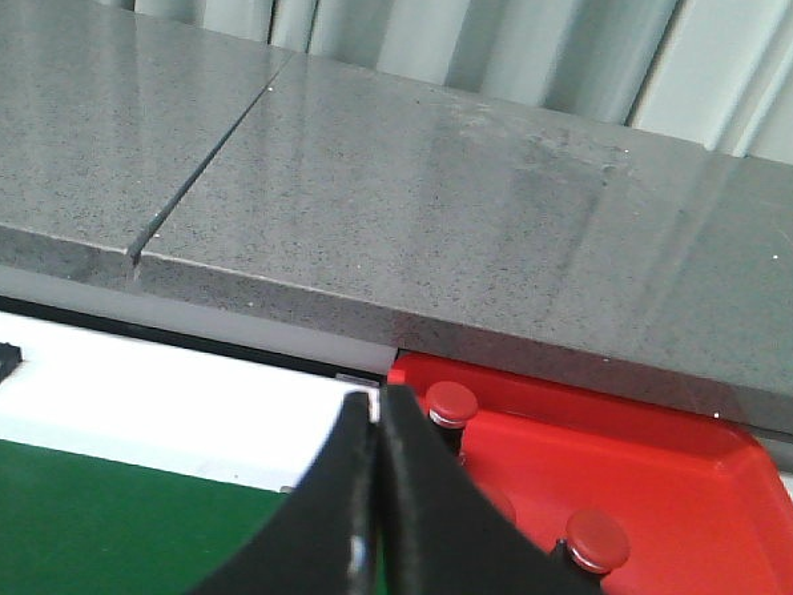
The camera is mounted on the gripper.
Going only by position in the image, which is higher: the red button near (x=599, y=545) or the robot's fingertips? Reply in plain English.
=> The robot's fingertips are higher in the image.
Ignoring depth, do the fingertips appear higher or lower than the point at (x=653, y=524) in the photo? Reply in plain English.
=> The fingertips are higher in the photo.
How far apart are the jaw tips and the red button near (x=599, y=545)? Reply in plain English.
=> It measures 0.335 m.
